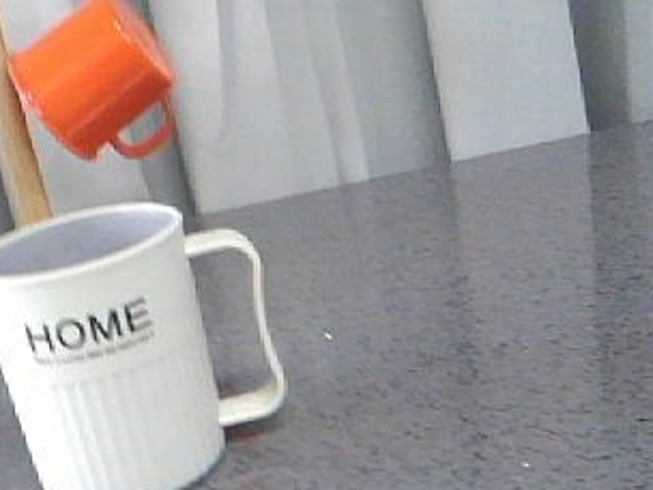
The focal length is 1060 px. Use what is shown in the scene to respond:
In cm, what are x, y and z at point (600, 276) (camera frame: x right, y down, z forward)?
(12.9, 1.6, 52.4)

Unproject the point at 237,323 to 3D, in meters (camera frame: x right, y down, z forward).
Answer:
(-0.046, 0.040, 0.545)

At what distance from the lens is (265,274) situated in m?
0.604

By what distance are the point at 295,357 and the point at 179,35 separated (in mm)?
306

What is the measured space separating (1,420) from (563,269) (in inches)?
11.10

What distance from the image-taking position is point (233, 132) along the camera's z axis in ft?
2.424

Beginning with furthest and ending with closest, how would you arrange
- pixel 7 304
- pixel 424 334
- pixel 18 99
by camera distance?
pixel 18 99 > pixel 424 334 > pixel 7 304

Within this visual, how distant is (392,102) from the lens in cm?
75.1

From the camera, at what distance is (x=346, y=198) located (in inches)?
28.13

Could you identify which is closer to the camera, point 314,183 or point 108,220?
point 108,220

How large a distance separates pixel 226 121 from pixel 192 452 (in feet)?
1.252

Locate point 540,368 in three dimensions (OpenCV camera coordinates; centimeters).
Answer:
(8.6, 5.0, 44.1)

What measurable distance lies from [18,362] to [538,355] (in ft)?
0.703

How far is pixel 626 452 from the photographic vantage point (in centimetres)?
37.0

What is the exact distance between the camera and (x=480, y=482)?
0.366m

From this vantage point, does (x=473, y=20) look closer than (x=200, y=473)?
No

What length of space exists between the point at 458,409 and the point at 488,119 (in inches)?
14.42

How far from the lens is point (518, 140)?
2.480 feet

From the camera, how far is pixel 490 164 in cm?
72.8

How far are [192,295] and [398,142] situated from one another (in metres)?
0.392

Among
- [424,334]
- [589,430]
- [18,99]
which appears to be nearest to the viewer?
[589,430]

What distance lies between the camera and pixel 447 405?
423mm
